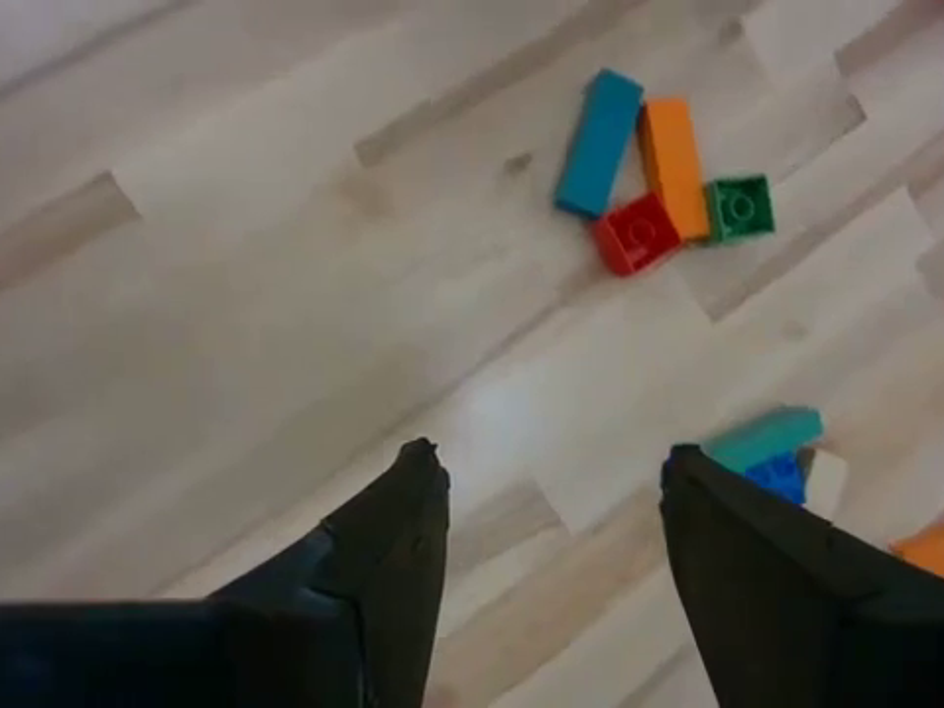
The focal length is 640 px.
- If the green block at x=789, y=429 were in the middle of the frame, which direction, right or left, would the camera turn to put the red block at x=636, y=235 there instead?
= left
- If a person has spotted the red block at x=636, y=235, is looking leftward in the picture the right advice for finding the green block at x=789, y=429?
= no
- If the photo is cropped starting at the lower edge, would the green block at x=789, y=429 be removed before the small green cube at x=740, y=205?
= yes
